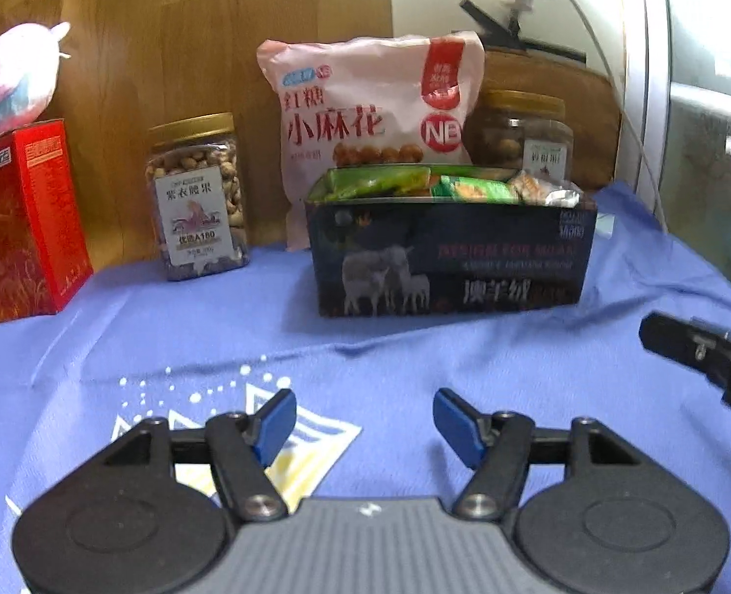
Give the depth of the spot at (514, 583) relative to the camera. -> 3.7 cm
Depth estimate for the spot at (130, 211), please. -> 37.4 cm
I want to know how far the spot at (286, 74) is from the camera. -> 31.4 cm
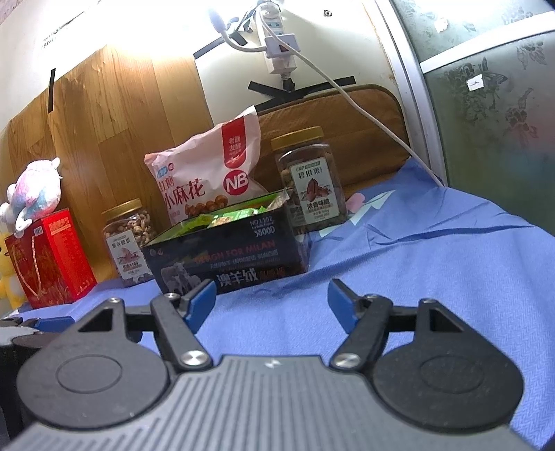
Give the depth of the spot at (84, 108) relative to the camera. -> 44.1 cm
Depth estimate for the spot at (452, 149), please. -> 39.4 cm
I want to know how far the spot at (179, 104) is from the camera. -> 46.2 cm
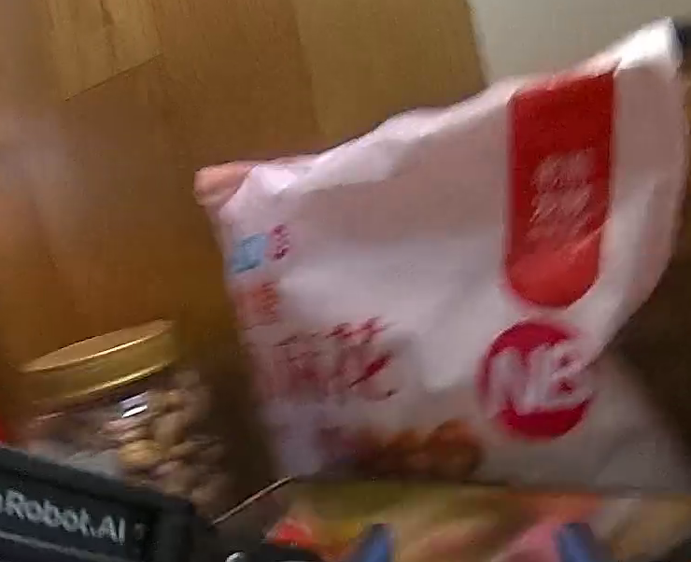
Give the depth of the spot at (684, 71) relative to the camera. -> 27.1 cm
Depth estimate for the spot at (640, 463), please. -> 23.0 cm
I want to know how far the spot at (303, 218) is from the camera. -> 30.6 cm
